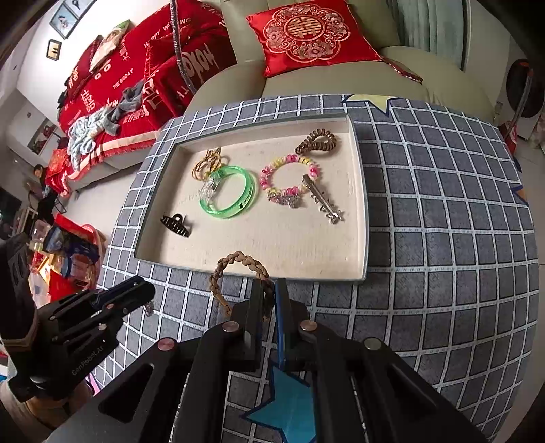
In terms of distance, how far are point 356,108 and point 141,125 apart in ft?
3.434

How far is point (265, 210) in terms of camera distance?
25.0cm

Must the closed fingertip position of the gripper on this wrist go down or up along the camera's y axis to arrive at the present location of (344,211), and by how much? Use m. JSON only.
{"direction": "up", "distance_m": 0.059}

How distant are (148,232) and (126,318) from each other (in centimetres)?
15.0

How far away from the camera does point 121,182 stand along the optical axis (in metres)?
1.451

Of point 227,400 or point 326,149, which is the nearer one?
point 227,400

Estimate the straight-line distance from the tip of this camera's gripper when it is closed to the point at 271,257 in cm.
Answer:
9.8

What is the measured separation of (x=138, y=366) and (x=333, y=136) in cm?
29.6

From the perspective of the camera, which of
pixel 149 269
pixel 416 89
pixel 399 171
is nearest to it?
pixel 399 171

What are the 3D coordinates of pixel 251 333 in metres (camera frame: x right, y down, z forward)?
(-0.006, 0.040, 0.076)

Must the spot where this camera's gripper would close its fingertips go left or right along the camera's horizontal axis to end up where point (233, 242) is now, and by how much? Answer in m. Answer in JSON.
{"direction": "left", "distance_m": 0.042}

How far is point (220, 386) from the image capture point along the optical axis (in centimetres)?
5.1

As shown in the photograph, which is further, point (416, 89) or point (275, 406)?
point (416, 89)

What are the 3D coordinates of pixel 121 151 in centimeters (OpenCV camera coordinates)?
(-91.2, -50.7, 100.4)

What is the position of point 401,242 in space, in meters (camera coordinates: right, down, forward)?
(0.141, 0.010, 0.189)

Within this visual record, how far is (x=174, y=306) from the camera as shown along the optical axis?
0.806 ft

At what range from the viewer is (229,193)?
0.908 ft

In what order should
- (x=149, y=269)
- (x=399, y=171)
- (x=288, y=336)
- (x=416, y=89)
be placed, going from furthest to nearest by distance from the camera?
1. (x=416, y=89)
2. (x=149, y=269)
3. (x=399, y=171)
4. (x=288, y=336)

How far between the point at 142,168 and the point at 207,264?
310mm

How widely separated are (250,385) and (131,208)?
0.377 meters

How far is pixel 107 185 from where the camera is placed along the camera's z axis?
1.558m

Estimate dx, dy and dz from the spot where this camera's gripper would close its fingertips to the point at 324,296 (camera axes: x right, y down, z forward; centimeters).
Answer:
(5.6, 2.7, 6.7)

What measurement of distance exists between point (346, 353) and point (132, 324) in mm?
327

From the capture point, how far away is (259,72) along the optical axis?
1.997 feet

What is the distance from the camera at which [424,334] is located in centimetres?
14.6

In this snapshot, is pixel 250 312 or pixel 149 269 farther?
pixel 149 269

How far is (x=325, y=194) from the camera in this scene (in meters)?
0.233
